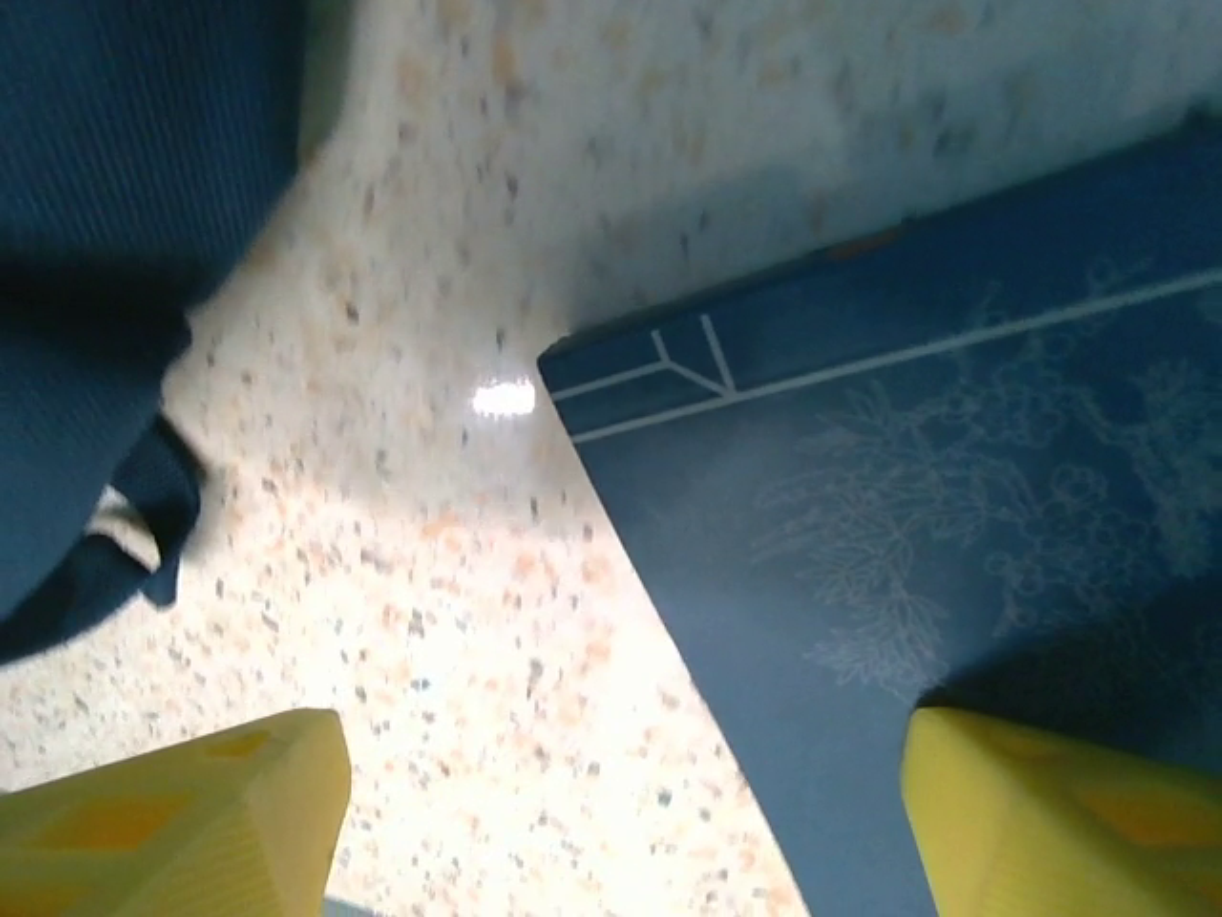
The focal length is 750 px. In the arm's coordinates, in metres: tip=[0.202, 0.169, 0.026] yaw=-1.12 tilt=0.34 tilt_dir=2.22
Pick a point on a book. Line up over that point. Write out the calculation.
Book: at (917, 478)
Spot straight below the gripper: (670, 634)
Error right in the image ≈ 0.028 m
Error up in the image ≈ 0.037 m
Image right, in the arm's axes = (cos(yaw), sin(yaw)) = (cos(-1.12), sin(-1.12)) = (0.436, -0.900)
Image up, in the arm's axes = (-sin(yaw), cos(yaw)) = (0.900, 0.436)
Move = error right * image right + error up * image up = 0.028 * (0.436, -0.900) + 0.037 * (0.900, 0.436) = (0.046, -0.009) m
New position = tip + move = (0.202, 0.169) + (0.046, -0.009) = (0.248, 0.160) m
Distance to move = sqrt(0.046^2 + (-0.009)^2) = 0.047 m
Lined up to begin with (within 0.02 m)? 0.047 >= 0.02, so no
